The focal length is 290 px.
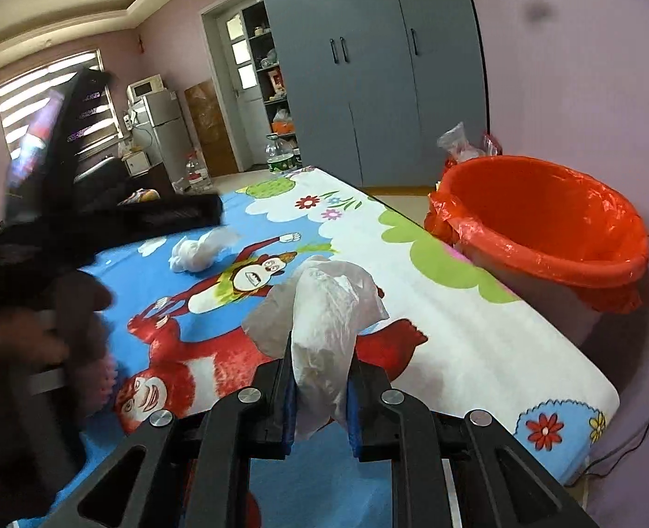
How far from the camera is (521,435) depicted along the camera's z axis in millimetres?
105

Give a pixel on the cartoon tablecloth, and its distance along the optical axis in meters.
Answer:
[447, 318], 0.185 meters

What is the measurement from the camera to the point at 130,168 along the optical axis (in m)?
2.565

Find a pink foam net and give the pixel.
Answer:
(106, 374)

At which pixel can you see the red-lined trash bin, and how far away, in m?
(545, 225), 0.331 m

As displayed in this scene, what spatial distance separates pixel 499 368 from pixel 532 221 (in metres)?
0.310

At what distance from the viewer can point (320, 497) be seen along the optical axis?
107 millimetres

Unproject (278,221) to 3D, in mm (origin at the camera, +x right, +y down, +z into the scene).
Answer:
(-60, -56, 367)

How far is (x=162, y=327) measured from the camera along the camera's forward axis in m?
0.239

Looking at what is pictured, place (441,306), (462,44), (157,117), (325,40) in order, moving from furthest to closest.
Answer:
1. (157,117)
2. (325,40)
3. (462,44)
4. (441,306)

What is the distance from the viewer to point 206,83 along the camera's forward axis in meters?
2.585

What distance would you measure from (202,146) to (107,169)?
4.371ft

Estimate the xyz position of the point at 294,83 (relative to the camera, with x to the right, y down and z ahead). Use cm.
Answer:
(-18.3, -113.0, 152.6)

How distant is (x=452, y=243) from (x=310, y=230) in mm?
159

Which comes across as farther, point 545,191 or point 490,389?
point 545,191

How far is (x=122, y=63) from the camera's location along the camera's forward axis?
2.262 m

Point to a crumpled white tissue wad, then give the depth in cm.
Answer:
(324, 309), 9.8 cm

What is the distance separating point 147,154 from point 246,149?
4.070 ft

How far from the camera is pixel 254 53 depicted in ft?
6.502

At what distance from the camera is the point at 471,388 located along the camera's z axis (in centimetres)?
13.8

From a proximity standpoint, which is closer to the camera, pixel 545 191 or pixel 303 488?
pixel 303 488
